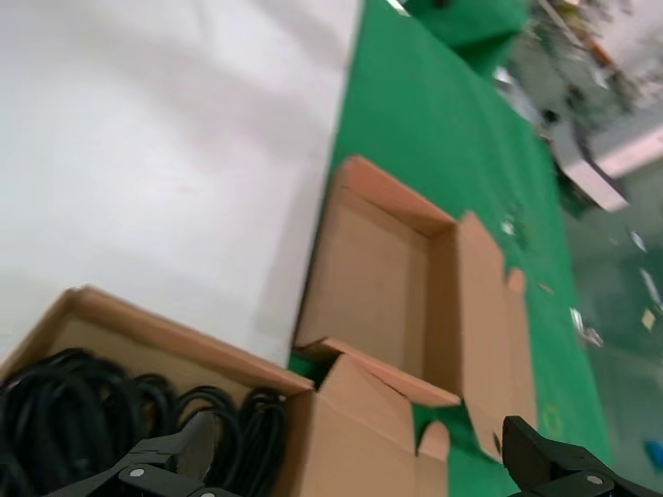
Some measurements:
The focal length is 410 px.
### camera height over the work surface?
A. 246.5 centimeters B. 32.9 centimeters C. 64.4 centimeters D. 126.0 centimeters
B

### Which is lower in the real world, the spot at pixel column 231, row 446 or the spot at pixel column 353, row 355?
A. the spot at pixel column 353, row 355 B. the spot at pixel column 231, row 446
B

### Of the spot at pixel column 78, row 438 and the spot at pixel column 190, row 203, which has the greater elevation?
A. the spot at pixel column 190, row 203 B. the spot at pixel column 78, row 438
B

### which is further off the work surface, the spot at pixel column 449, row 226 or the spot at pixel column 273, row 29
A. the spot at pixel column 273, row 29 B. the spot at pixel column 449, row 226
B

